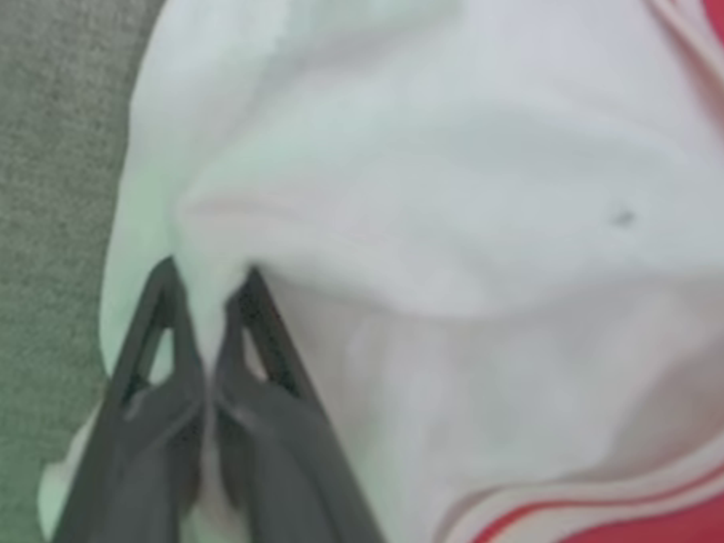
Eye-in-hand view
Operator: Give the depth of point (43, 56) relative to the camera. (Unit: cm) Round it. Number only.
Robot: 10
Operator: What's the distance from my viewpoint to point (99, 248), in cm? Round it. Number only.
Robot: 11
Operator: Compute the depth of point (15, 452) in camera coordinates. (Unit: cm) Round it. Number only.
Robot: 11
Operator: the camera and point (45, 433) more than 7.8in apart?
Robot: nope
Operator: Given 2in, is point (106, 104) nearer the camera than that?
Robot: nope
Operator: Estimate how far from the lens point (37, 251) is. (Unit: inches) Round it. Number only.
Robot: 4
